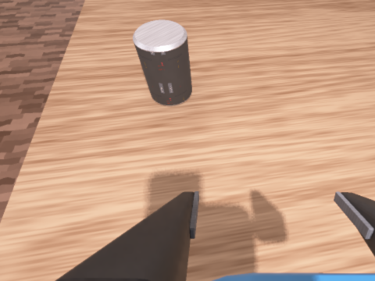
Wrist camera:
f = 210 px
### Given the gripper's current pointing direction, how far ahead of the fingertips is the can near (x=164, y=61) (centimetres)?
~21.3 cm

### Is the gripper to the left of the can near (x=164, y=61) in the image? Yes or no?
No

